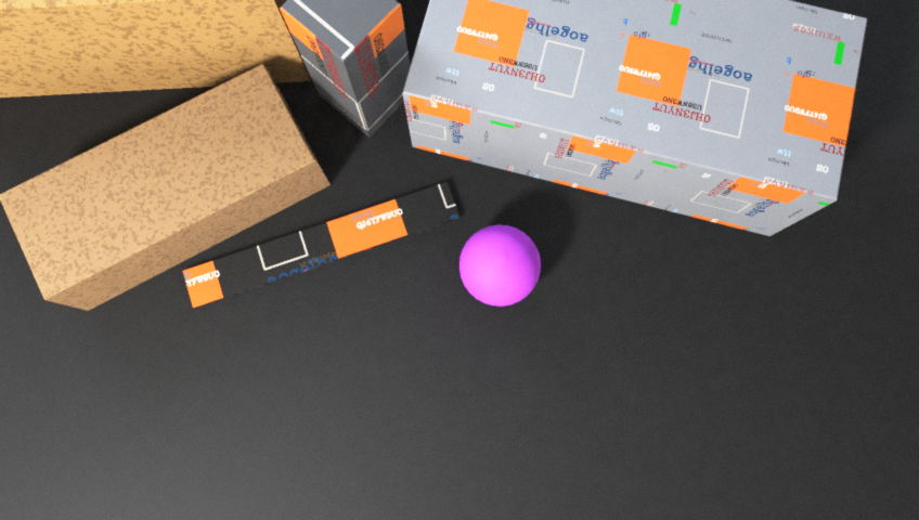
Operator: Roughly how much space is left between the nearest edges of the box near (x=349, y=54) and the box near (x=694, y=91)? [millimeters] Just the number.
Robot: 8
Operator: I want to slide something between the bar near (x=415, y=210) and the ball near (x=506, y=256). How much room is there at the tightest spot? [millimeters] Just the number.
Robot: 20
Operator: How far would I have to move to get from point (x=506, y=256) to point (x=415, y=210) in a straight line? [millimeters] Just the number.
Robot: 70
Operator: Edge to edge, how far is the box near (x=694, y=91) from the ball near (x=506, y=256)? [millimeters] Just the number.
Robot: 37
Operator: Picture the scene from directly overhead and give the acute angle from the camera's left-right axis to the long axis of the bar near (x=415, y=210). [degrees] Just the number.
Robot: 19
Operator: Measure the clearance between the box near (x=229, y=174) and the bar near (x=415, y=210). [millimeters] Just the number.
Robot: 6
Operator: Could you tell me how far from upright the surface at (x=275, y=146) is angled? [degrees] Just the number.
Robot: 90
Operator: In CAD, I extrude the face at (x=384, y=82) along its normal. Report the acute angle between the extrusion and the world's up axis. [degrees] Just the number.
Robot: 90
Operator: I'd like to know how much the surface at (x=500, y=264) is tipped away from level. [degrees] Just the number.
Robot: 10
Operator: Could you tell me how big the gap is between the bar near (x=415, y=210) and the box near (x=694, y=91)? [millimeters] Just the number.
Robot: 16
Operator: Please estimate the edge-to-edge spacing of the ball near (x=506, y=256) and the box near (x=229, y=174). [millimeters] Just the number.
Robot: 86
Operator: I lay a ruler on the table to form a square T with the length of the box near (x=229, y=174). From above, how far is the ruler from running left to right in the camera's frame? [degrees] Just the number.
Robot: 61
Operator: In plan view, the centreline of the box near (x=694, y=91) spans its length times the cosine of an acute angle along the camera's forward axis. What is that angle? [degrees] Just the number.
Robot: 75
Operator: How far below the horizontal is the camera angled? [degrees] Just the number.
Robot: 79
